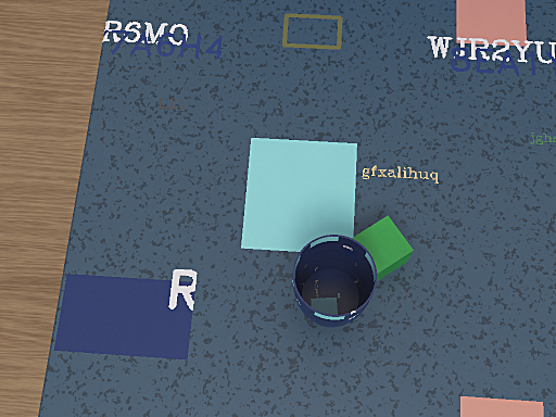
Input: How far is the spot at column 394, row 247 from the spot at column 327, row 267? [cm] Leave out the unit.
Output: 5
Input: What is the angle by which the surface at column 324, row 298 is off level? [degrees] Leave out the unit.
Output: 0
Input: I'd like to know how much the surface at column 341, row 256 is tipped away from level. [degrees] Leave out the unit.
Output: 85
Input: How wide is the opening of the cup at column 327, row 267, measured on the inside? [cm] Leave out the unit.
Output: 5
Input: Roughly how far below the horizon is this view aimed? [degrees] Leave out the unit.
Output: 71
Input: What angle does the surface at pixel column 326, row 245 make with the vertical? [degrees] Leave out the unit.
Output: 1
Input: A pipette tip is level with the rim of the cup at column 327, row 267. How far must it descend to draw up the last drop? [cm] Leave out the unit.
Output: 6
